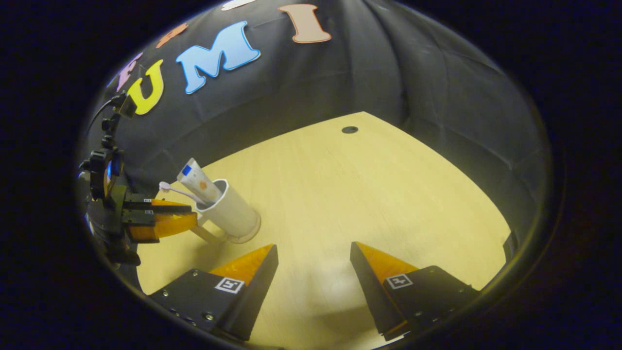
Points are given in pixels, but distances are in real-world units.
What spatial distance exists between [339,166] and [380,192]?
121 millimetres

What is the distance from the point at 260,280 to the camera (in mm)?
84

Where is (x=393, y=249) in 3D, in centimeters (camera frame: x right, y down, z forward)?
(11.6, 11.4, 17.9)

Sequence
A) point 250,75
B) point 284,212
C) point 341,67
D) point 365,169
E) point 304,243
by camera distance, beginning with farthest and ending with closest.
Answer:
1. point 341,67
2. point 250,75
3. point 365,169
4. point 284,212
5. point 304,243

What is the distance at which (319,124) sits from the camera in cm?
55.6

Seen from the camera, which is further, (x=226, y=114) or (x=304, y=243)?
(x=226, y=114)

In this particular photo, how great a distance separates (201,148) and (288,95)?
43.6 centimetres

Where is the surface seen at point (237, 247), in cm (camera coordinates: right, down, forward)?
(-13.9, 14.5, 24.2)

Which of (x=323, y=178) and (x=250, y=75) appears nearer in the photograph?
(x=323, y=178)

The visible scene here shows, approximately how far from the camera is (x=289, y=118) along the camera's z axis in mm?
546

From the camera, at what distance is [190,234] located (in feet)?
0.937

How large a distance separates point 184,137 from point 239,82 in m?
0.350

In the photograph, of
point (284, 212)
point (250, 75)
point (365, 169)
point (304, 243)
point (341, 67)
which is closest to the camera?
point (304, 243)

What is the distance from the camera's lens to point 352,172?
0.320 meters

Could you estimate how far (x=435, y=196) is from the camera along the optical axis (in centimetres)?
21.5

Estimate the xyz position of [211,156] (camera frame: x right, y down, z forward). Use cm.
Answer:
(-43.6, -11.3, 56.7)

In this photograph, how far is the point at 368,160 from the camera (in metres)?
0.335

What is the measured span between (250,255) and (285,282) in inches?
4.60

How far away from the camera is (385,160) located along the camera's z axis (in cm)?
32.0

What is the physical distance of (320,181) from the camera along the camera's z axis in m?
0.323

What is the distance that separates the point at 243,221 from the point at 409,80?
67.6cm

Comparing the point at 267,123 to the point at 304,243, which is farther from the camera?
the point at 267,123

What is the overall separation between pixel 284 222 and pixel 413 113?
60.2 cm
